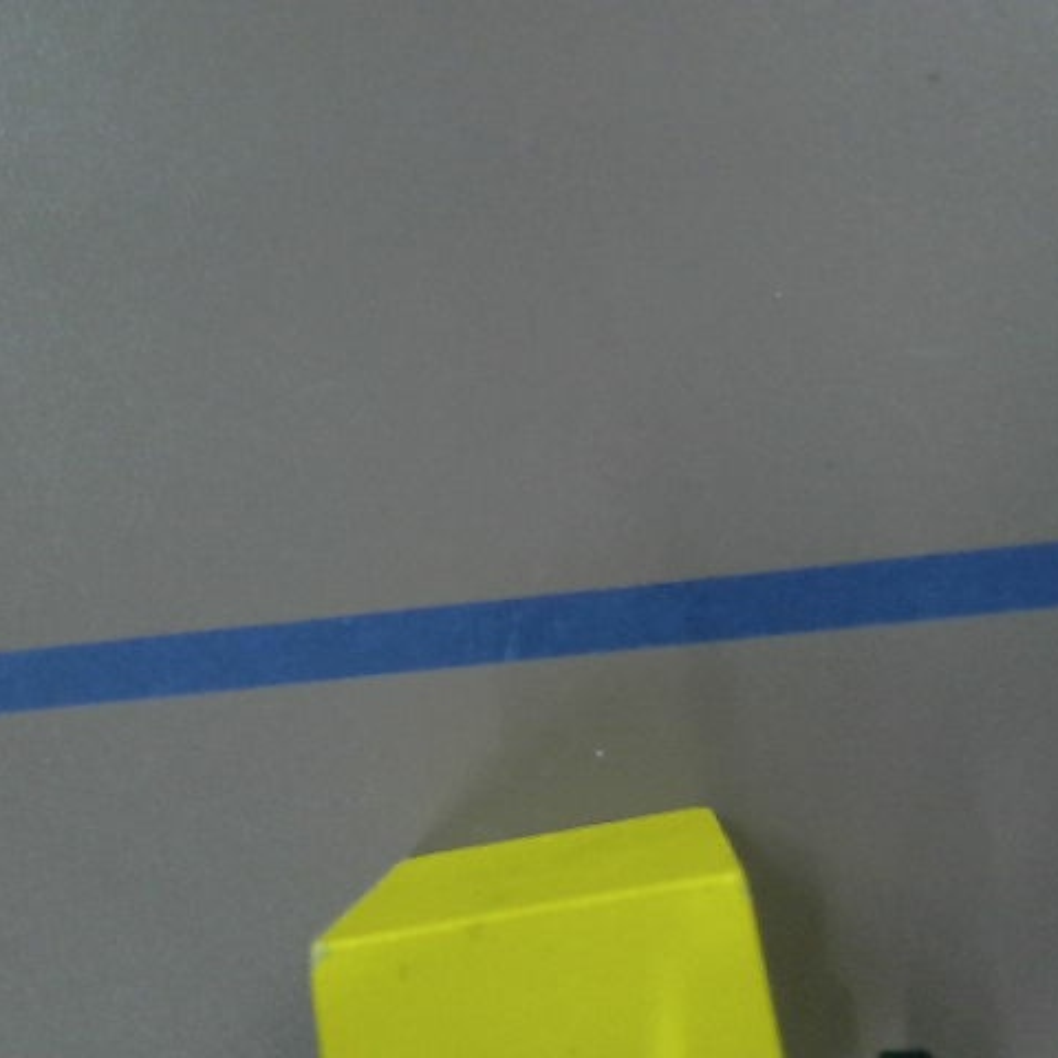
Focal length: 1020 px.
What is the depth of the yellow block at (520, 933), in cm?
12.1
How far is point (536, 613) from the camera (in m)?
0.17
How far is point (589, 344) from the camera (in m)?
0.17
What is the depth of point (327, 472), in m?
0.17
